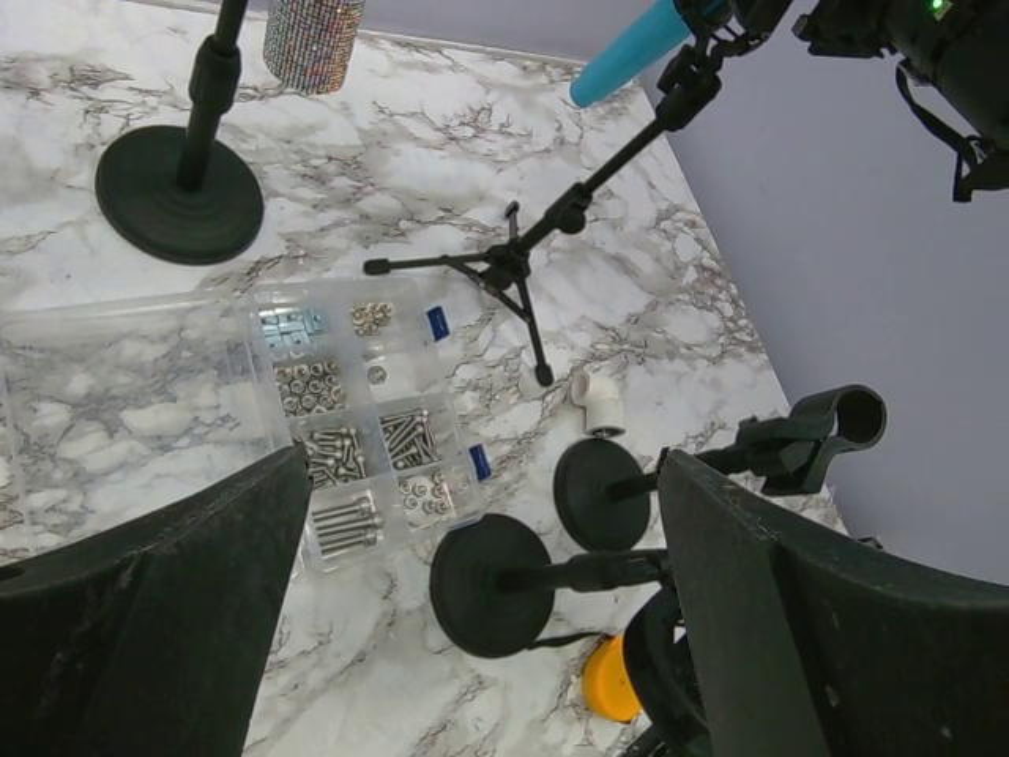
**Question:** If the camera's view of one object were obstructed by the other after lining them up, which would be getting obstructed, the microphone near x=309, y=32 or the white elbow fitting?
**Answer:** the white elbow fitting

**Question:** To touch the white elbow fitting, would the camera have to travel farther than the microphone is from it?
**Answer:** yes

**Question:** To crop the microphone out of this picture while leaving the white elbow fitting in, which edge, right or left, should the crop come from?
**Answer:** left

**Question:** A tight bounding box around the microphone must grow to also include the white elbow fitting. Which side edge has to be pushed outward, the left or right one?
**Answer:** right

